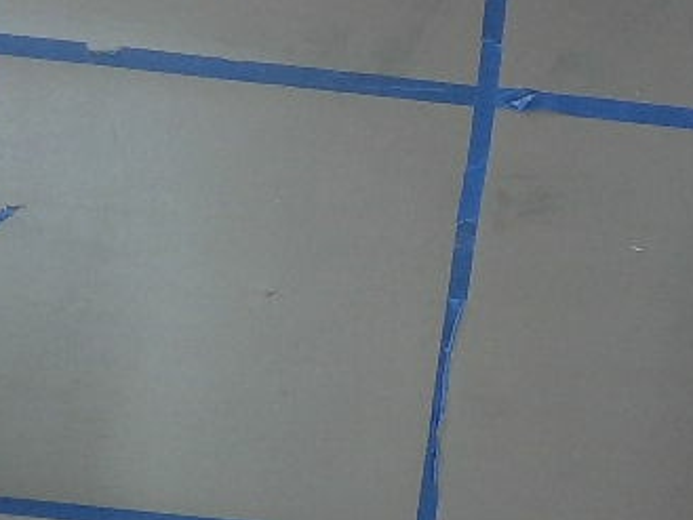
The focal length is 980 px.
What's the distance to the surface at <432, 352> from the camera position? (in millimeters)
That's 493 mm.
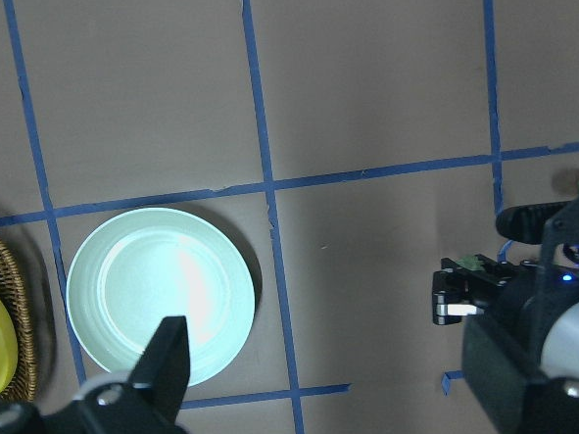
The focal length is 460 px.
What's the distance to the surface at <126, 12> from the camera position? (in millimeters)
That's 461 mm.
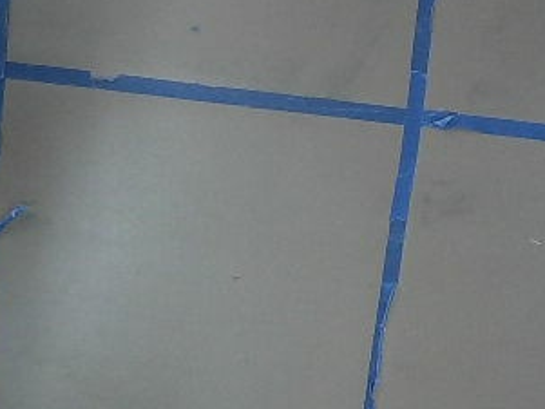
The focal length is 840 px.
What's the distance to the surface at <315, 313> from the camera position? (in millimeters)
That's 511 mm.
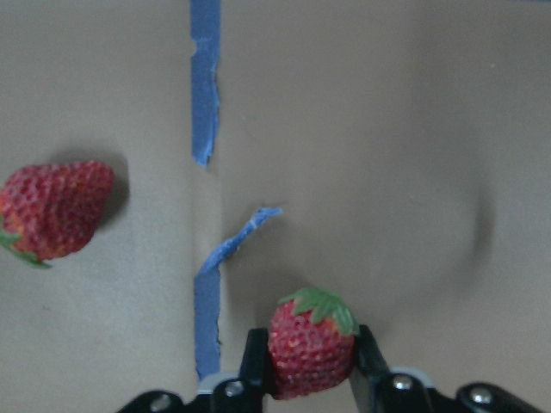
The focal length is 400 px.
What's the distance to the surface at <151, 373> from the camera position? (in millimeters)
That's 157 mm.
